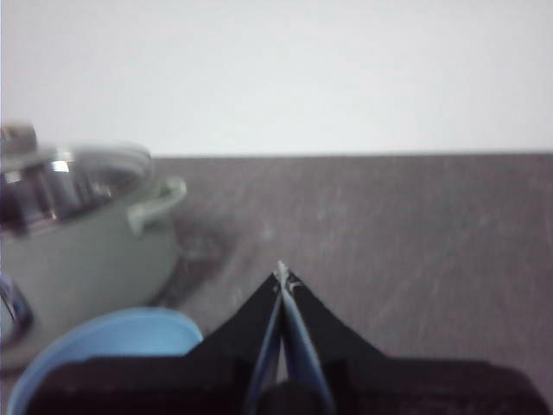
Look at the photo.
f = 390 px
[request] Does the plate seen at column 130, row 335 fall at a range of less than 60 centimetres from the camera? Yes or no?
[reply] yes
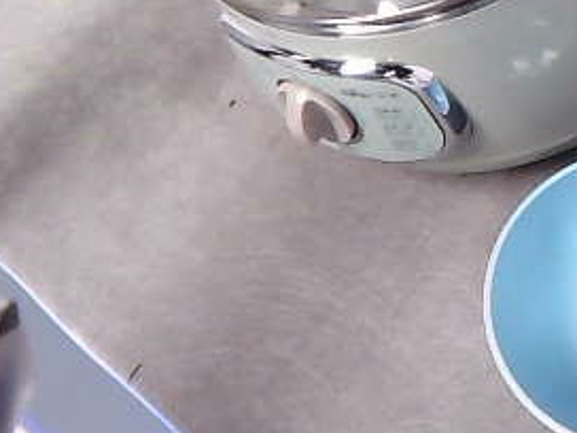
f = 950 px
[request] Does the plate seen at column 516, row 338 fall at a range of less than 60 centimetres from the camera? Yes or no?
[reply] yes
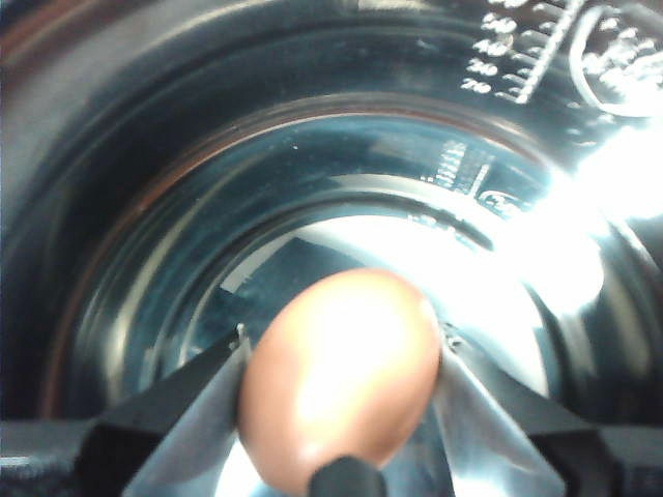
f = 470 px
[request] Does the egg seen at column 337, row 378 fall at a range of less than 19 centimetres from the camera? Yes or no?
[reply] yes
